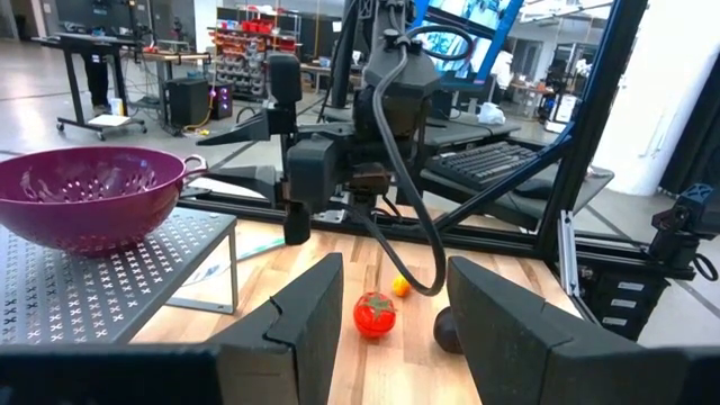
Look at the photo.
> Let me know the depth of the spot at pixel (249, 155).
3.340 meters
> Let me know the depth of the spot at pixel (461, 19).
1.037 meters
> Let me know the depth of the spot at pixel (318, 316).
0.073 meters
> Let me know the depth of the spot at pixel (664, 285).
0.676 meters
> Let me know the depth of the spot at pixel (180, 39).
4.086 meters
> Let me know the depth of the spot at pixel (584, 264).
0.684 meters
